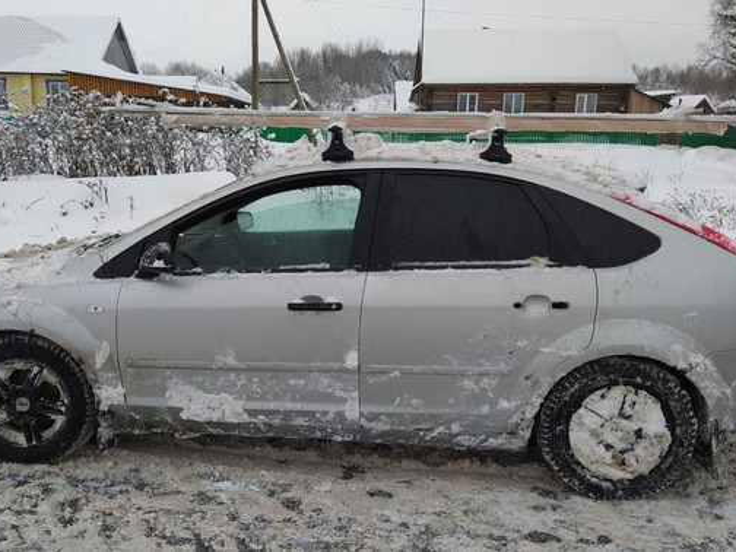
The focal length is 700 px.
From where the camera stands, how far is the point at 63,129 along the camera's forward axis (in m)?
10.2

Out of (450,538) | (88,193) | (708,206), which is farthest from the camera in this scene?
(708,206)

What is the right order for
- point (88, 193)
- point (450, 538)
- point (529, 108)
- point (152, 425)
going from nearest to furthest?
point (450, 538), point (152, 425), point (88, 193), point (529, 108)

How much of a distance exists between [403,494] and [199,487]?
1048mm

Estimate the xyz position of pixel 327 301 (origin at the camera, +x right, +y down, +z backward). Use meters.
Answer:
(-0.20, 0.13, -3.41)

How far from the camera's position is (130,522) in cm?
318

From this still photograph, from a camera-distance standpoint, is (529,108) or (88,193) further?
(529,108)

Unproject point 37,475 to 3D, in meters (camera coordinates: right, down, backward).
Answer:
(-1.74, 1.05, -3.59)

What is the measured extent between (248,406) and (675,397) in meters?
2.09

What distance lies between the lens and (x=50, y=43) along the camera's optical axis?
1640 inches

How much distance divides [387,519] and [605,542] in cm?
97

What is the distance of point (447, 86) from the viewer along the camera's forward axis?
4229cm

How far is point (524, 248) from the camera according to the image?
11.4ft

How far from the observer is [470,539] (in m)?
3.13

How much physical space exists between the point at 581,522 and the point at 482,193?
1.64 metres

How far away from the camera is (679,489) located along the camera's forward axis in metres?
3.64

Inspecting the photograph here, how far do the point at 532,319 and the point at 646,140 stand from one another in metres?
33.5

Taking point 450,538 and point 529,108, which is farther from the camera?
point 529,108

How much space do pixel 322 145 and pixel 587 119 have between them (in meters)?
1.56

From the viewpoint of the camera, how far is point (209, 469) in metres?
3.74

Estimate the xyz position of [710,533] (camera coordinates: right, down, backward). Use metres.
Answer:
(1.56, 1.17, -3.22)

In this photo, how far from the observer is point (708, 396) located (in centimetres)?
339

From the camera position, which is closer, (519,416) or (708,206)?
(519,416)
